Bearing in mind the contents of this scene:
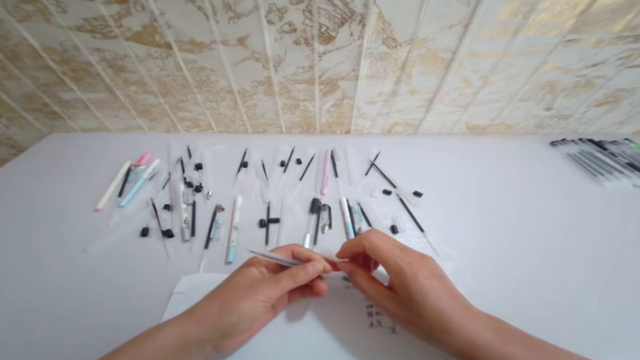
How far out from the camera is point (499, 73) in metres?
0.423

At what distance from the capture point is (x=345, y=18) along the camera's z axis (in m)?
0.330

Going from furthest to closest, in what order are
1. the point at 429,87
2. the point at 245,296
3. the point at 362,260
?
the point at 429,87 → the point at 362,260 → the point at 245,296

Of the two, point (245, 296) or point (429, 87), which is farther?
point (429, 87)

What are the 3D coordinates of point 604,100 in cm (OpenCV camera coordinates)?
(50.0, -18.9, 50.3)

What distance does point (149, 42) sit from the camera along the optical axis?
359mm

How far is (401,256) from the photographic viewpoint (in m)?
0.246

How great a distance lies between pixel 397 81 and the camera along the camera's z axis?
0.423 metres

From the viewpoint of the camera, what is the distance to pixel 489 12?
13.00 inches

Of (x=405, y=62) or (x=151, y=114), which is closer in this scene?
(x=405, y=62)

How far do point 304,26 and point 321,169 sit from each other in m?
0.269

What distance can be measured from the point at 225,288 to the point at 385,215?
0.233 metres

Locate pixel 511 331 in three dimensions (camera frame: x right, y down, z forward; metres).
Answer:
(0.150, 0.156, 0.246)

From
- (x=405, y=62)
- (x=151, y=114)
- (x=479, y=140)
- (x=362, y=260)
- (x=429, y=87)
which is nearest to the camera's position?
(x=362, y=260)

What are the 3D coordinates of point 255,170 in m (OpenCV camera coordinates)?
(-0.104, -0.021, 0.456)

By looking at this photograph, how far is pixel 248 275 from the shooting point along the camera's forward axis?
0.272 m

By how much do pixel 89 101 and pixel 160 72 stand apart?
0.554 ft

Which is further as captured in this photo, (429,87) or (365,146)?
(365,146)

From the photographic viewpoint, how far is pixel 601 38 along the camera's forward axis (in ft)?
1.230

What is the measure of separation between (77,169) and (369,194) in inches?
18.63

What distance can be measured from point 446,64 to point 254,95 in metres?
0.299

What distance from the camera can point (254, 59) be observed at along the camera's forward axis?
1.253ft

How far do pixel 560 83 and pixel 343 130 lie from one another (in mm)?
360
